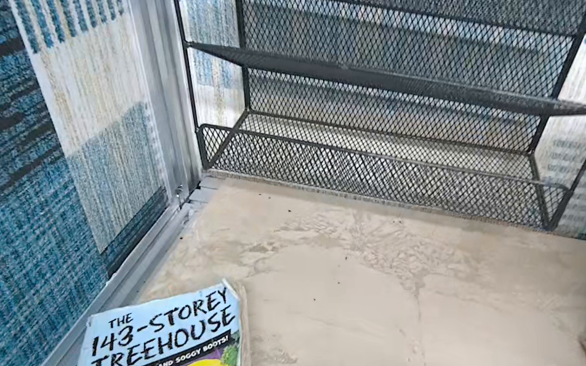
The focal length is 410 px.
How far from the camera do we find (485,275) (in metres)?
0.385

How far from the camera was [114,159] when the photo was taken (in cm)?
46.2

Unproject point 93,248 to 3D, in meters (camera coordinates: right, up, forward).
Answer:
(-0.204, -0.066, 0.439)

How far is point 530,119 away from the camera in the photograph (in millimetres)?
408

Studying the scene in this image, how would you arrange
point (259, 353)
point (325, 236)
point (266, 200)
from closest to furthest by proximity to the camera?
1. point (259, 353)
2. point (325, 236)
3. point (266, 200)

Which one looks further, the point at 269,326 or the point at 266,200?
the point at 266,200

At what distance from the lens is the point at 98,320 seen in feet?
1.062

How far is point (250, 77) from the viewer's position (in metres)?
0.493

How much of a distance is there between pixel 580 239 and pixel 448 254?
166 millimetres

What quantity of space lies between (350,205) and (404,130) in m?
0.101

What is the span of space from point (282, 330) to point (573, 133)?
338 mm

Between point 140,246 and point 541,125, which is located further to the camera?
point 140,246

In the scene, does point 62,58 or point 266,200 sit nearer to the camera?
point 62,58

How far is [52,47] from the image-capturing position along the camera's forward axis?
370 millimetres

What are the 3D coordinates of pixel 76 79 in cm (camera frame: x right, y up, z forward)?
(-19.0, 8.3, 39.8)

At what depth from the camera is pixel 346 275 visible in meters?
0.391

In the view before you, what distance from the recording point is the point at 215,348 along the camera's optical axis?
28.8 cm

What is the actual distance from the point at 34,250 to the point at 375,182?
34.2cm

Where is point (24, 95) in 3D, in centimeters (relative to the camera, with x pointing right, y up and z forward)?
(-20.5, 6.0, 34.8)

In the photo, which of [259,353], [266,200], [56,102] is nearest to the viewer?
[259,353]

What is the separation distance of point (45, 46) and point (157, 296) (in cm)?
20.9

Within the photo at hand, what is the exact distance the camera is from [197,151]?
0.545 m

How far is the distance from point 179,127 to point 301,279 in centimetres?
24.8
